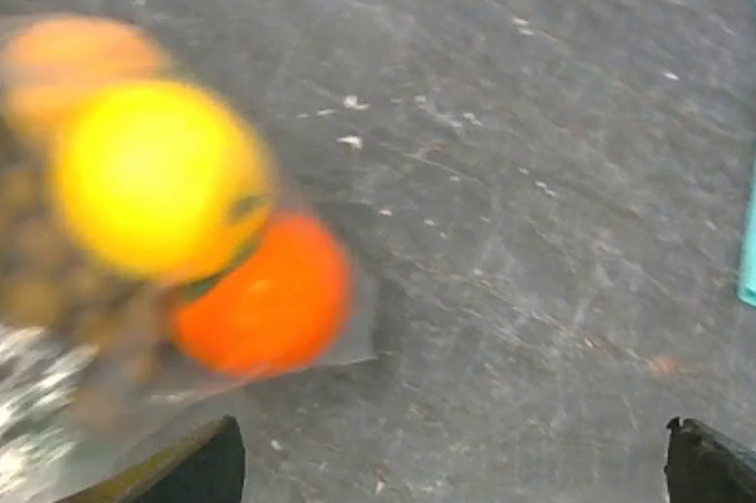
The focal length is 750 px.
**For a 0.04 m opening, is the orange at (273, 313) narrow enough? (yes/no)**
no

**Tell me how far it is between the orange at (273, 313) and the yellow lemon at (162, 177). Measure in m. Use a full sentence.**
A straight line from the orange at (273, 313) to the yellow lemon at (162, 177) would be 0.070 m long.

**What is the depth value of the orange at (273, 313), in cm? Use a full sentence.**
The distance from the camera to the orange at (273, 313) is 31.2 cm.

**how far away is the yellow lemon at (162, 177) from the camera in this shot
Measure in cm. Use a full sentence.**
The yellow lemon at (162, 177) appears at a camera distance of 27.1 cm.

